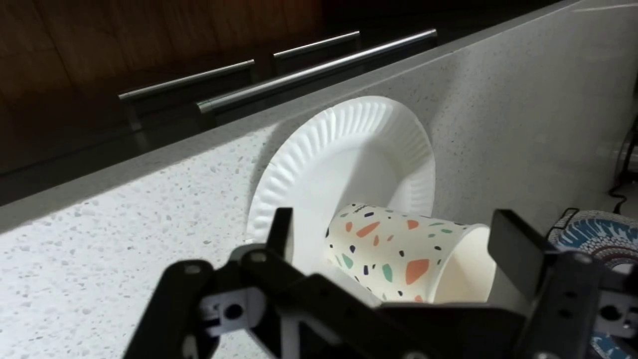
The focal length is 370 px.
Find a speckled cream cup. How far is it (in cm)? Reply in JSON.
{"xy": [415, 257], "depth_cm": 23.5}
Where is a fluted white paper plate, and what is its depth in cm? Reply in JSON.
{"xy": [355, 157], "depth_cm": 30.6}
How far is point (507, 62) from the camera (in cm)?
45.5
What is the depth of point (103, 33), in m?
0.92
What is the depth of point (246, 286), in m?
0.11
